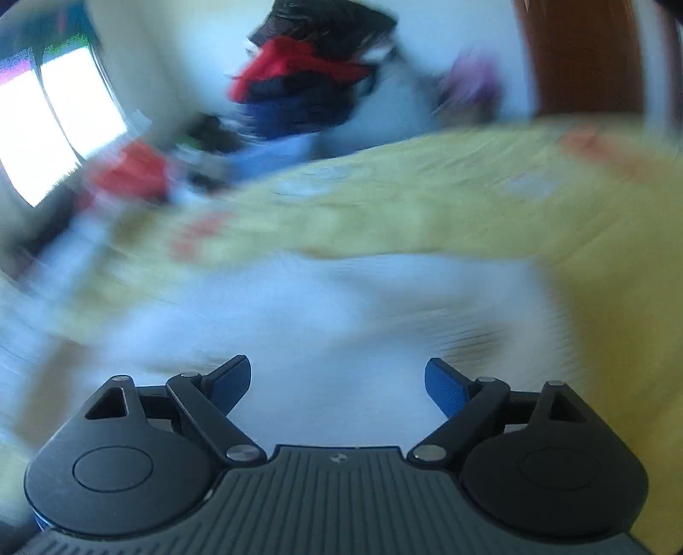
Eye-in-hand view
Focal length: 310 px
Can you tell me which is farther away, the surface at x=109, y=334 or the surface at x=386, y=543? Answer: the surface at x=109, y=334
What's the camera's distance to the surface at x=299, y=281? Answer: 26.8 centimeters
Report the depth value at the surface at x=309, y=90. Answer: 125.1 centimeters
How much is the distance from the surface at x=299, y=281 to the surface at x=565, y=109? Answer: 209.3 centimeters
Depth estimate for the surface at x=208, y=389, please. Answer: 9.5 centimeters
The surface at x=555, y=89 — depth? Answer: 128.8 centimeters
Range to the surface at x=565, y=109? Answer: 133.8 centimeters
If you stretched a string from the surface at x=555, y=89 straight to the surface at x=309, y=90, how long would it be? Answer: 147.1 centimeters
